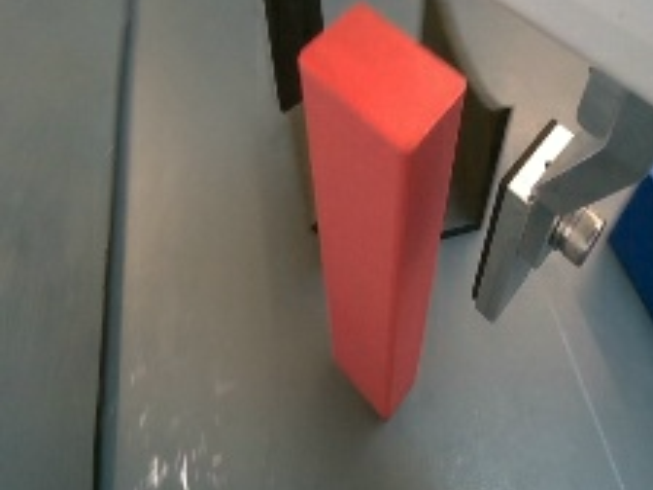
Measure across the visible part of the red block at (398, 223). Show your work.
Actual size ≈ 14.0 cm
Opposite edges: (376, 16), (415, 376)
Size in the image = √((415 - 376)² + (376 - 16)²) = 362 px
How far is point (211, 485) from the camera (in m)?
0.222
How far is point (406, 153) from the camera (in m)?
0.110
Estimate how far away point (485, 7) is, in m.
0.376
